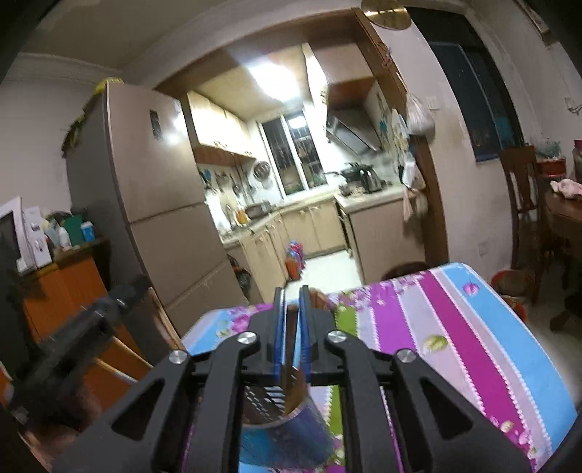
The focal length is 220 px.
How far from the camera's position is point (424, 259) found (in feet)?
4.950

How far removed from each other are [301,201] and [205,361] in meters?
3.105

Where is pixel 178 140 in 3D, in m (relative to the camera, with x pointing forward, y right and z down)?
(1.017, -0.626, -0.546)

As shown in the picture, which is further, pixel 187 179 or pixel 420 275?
pixel 187 179

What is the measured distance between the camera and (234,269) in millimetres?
1662

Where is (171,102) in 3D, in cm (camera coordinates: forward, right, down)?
(96.7, -70.2, -80.4)

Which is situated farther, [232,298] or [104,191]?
[232,298]

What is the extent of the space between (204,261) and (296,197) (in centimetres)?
251.2

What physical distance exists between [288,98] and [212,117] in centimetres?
132.5

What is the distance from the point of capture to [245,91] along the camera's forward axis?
2183 mm

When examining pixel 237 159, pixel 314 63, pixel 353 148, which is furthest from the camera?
pixel 237 159

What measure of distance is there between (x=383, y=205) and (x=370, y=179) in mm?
443

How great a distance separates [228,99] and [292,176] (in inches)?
62.31

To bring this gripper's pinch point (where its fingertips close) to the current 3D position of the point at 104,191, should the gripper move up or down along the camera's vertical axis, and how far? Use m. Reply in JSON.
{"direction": "up", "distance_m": 0.243}

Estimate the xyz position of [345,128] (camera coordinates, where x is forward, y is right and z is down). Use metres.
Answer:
(2.058, 0.542, -1.164)

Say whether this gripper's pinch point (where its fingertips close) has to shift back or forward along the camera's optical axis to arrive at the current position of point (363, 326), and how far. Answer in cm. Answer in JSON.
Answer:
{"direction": "forward", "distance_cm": 26.8}

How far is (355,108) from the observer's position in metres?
1.848

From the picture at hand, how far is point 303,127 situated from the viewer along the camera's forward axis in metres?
3.209

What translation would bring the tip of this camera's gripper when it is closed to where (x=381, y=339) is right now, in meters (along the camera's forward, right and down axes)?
(0.217, 0.156, 0.138)

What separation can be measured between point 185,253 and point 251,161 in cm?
268.8

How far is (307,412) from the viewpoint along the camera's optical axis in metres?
0.142

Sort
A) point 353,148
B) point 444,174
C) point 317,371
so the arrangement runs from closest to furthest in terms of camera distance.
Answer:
1. point 317,371
2. point 444,174
3. point 353,148

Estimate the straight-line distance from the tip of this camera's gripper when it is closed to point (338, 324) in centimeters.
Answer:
34.7

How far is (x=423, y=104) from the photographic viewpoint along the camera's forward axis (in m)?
0.967

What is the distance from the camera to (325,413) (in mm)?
238

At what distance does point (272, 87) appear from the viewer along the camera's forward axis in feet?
7.516

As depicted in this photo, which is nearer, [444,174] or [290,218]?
[444,174]
